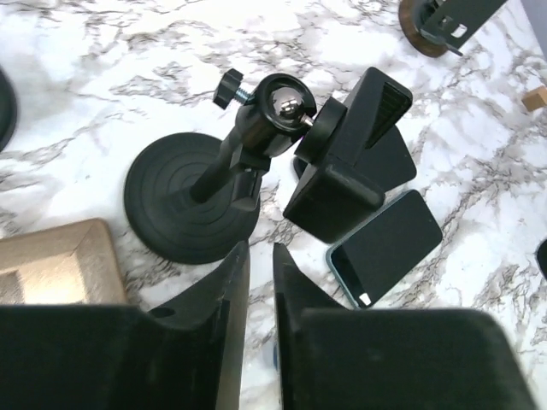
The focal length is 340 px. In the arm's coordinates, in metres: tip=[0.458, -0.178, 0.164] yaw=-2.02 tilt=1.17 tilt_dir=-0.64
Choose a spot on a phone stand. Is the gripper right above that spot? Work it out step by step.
Phone stand: at (438, 26)
Going straight down, the gripper lands at: (197, 272)
Offset right in the picture ≈ 0.273 m
Offset up in the picture ≈ 0.309 m
Picture right, in the arm's axes = (cos(yaw), sin(yaw)) = (cos(-2.02), sin(-2.02)) = (-0.434, -0.901)
Picture up, in the arm's axes = (-sin(yaw), cos(yaw)) = (0.901, -0.434)
Move = offset right * picture right + offset up * picture up = 0.273 * (-0.434, -0.901) + 0.309 * (0.901, -0.434) = (0.160, -0.380) m
Goal = tip + move = (0.458, -0.178) + (0.160, -0.380) = (0.618, -0.558) m
Distance to move = sqrt(0.160^2 + (-0.380)^2) = 0.412 m
Lined up (within 0.02 m)? 0.412 >= 0.02, so no
